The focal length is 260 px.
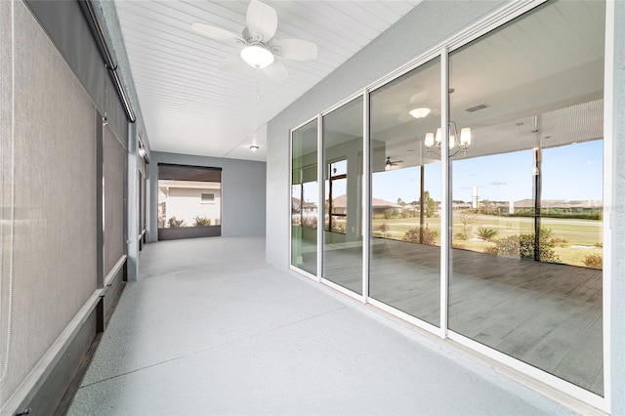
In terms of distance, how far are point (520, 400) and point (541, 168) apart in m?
1.94

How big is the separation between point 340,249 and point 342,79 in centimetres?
235

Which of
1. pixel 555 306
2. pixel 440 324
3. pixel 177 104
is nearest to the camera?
pixel 440 324

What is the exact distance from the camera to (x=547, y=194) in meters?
2.35

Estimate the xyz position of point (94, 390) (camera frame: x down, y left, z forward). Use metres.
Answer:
(1.19, 1.43, 1.67)

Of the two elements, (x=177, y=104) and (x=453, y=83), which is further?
(x=177, y=104)

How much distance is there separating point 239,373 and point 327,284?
1.96 metres

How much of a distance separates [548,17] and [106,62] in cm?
382

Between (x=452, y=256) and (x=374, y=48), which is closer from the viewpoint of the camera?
(x=452, y=256)

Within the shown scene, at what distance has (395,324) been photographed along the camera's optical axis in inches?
99.9

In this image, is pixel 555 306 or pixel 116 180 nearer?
pixel 555 306

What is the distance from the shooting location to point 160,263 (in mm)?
5418

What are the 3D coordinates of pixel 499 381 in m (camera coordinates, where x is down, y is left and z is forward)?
(1.20, -1.29, 1.76)

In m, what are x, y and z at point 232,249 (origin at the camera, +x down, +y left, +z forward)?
(1.16, 2.23, 7.15)

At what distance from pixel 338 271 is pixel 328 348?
153 cm

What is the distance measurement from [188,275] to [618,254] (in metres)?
4.97

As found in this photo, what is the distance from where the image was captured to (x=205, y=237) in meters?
9.63

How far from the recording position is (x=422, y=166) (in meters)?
2.71

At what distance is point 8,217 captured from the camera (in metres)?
1.17

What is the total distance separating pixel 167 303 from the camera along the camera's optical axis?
10.5 feet

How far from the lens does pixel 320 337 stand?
7.80ft

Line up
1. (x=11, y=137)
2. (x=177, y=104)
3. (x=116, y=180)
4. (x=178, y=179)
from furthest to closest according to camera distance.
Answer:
1. (x=178, y=179)
2. (x=177, y=104)
3. (x=116, y=180)
4. (x=11, y=137)

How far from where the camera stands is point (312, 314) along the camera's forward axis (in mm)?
2875
